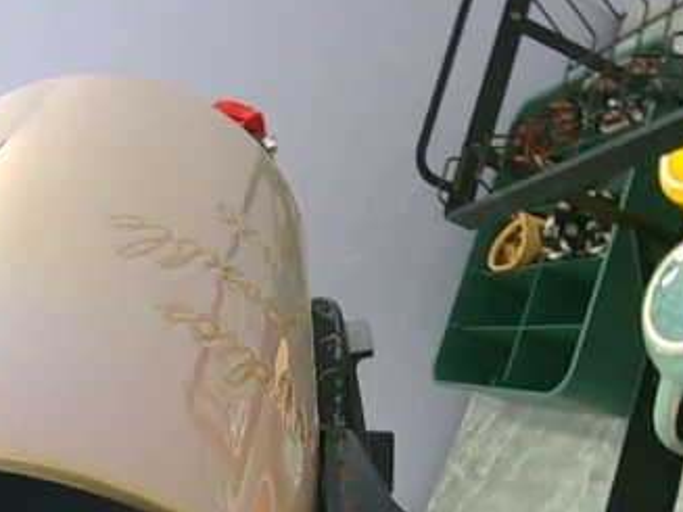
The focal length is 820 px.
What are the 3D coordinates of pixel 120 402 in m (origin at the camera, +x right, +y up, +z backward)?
(-0.025, -0.017, -0.092)

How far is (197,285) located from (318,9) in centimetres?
80.4

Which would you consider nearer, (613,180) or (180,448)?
(180,448)

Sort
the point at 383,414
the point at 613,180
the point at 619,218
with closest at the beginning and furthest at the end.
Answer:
the point at 619,218 < the point at 613,180 < the point at 383,414

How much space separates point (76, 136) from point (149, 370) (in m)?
0.057

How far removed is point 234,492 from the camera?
0.092 meters

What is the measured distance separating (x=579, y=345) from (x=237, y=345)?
0.531 metres

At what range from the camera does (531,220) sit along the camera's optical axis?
0.774 meters

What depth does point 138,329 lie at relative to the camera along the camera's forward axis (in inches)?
4.05

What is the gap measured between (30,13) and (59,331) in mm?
788

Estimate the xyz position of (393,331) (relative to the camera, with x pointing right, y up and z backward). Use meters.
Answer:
(0.058, -0.085, -0.919)

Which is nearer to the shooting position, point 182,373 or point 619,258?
point 182,373

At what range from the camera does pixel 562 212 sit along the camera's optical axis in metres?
0.731

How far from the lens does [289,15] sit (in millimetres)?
870

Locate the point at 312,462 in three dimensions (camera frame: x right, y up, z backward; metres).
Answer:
(-0.004, -0.029, -0.114)

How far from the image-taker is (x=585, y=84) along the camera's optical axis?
757mm

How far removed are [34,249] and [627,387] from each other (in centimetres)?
57.9

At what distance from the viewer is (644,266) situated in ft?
1.782

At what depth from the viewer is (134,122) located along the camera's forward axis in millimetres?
148

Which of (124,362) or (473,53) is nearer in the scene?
(124,362)

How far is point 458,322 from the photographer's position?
0.826 meters

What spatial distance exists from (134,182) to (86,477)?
5.9cm

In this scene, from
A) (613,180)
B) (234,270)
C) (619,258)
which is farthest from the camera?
(613,180)
